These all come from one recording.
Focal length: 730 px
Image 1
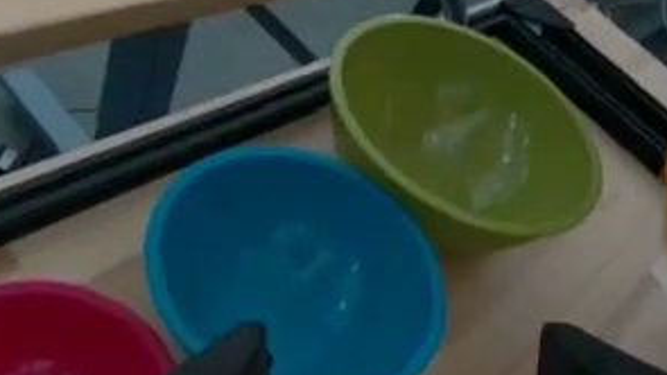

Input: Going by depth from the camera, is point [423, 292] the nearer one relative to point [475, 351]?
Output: Yes.
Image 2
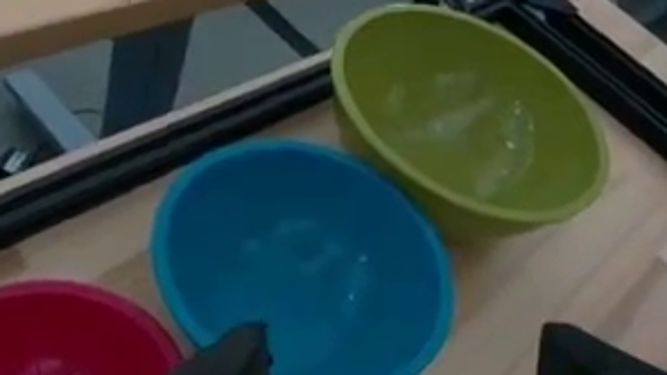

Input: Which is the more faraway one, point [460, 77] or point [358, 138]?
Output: Of point [460, 77] and point [358, 138], the more remote from the camera is point [460, 77].
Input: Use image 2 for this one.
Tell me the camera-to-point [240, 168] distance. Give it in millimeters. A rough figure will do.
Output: Relative to the camera, point [240, 168] sits at a depth of 403 mm.
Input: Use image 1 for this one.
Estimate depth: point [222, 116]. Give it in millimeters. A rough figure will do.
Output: The z-distance from the camera to point [222, 116] is 507 mm.
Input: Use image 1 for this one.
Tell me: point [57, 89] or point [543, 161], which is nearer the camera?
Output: Between point [57, 89] and point [543, 161], the lens is nearest to point [543, 161].
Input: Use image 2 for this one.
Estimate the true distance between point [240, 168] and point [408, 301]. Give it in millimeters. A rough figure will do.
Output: The actual distance between point [240, 168] and point [408, 301] is close to 116 mm.
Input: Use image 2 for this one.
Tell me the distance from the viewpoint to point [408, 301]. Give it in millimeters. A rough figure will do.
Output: Along the camera's viewing axis, point [408, 301] is 392 mm out.
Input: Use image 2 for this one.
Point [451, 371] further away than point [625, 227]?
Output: No.
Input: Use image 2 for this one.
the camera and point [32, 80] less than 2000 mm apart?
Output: Yes.
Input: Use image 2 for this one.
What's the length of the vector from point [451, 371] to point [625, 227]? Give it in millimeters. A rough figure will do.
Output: The real-world distance between point [451, 371] and point [625, 227] is approximately 239 mm.
